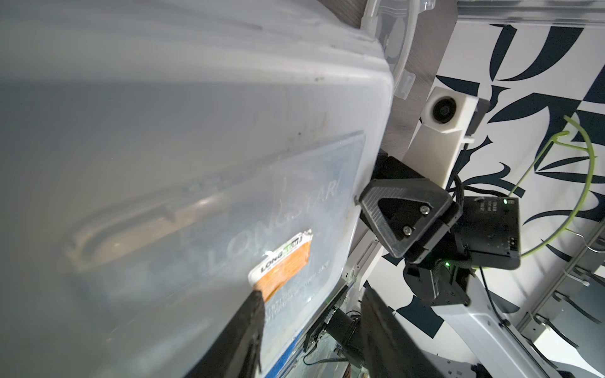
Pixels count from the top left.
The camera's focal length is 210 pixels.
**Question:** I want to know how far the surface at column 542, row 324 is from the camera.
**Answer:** Relative to the camera, the surface at column 542, row 324 sits at a depth of 55.4 centimeters.

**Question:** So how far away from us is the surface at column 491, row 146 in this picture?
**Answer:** The depth at the surface at column 491, row 146 is 56.2 centimeters.

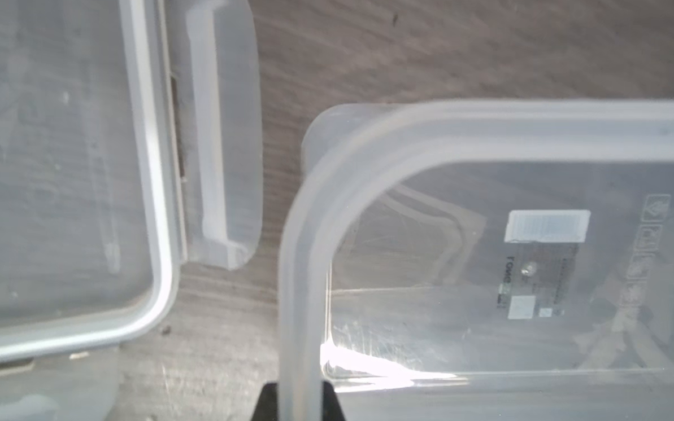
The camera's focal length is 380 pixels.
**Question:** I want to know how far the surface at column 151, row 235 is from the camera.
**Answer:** Relative to the camera, the surface at column 151, row 235 sits at a depth of 12.8 centimeters.

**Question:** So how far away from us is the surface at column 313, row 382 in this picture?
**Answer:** The depth at the surface at column 313, row 382 is 8.4 centimeters.

